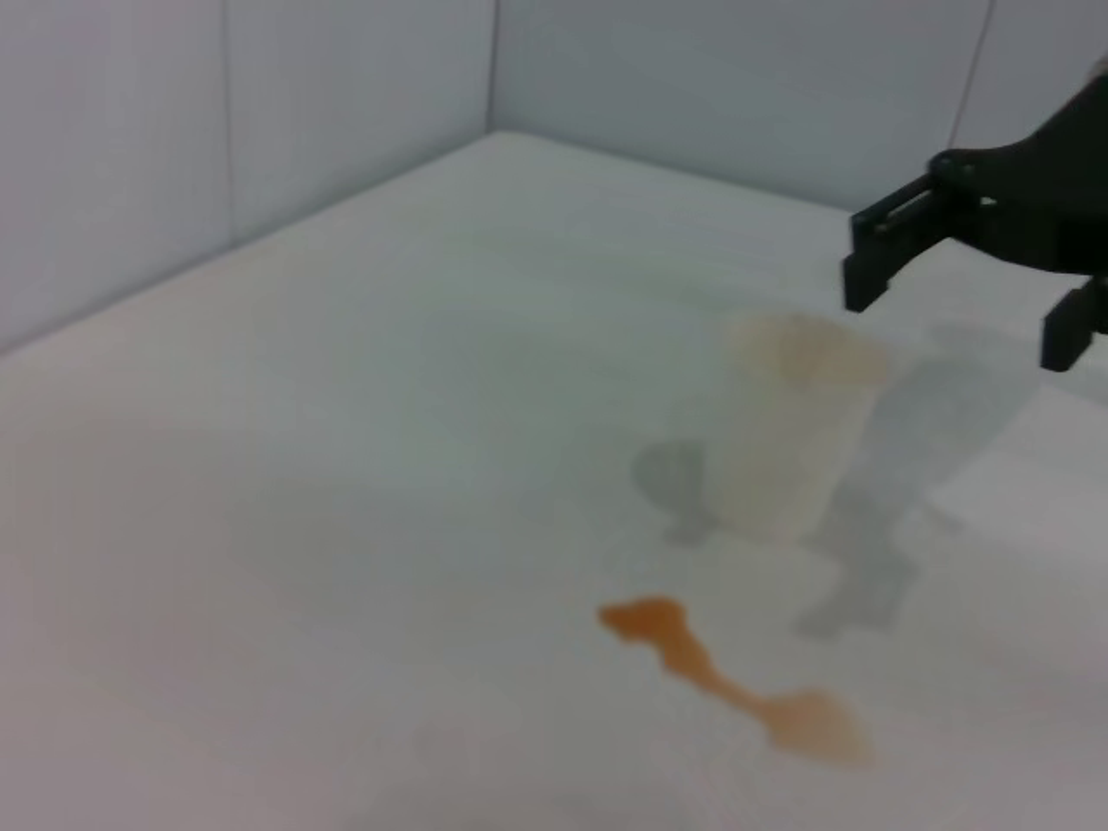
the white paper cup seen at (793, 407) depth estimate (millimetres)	400
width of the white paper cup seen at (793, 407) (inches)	2
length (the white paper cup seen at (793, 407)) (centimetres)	10
